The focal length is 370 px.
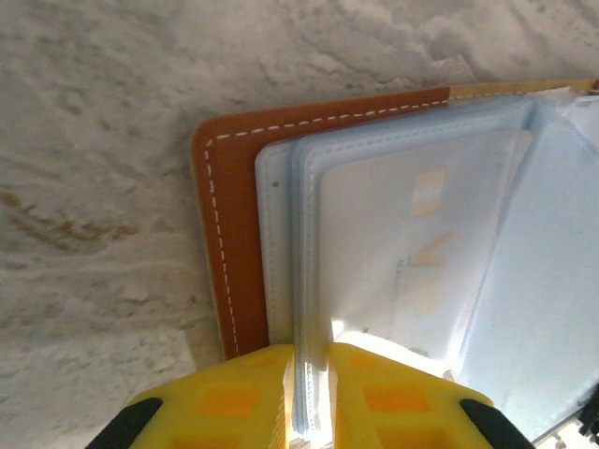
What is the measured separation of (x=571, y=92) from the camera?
0.11 meters

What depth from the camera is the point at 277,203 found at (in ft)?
0.24

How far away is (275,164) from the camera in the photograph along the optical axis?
0.07m

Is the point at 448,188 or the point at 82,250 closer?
the point at 82,250

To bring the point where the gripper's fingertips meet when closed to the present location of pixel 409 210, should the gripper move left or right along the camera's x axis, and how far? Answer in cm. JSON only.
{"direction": "right", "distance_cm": 2.4}

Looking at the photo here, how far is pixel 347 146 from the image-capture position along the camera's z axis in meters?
0.07

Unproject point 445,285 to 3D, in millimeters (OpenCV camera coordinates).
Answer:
(41, 18, 108)

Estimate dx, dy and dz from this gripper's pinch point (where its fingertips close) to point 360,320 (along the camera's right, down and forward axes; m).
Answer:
(0.013, -0.011, 0.001)

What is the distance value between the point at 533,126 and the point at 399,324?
63mm

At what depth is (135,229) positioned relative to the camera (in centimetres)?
6.8

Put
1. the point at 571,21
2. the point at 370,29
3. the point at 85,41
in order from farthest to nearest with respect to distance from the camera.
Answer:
the point at 571,21 → the point at 370,29 → the point at 85,41

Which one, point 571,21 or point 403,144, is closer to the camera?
point 403,144

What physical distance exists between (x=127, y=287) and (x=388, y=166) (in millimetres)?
59

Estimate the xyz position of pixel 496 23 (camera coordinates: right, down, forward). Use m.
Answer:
(0.046, -0.048, 0.087)

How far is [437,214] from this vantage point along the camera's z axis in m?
0.09

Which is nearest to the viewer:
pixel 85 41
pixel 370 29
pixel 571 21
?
pixel 85 41

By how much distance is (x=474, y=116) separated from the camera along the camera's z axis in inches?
3.31

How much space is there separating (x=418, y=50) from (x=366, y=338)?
72mm

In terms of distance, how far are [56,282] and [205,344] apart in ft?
0.12

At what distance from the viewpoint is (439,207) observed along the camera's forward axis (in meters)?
0.09

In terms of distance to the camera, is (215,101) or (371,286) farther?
(371,286)

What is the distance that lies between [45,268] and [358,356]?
0.207ft

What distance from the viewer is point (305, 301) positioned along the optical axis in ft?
0.28

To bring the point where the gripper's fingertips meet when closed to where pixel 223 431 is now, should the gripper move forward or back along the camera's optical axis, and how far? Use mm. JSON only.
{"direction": "back", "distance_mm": 36}

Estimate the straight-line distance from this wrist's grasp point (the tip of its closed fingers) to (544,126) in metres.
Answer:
0.09

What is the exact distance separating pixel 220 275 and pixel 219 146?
0.089 feet

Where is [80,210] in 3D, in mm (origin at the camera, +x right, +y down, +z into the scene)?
(-38, -3, 62)
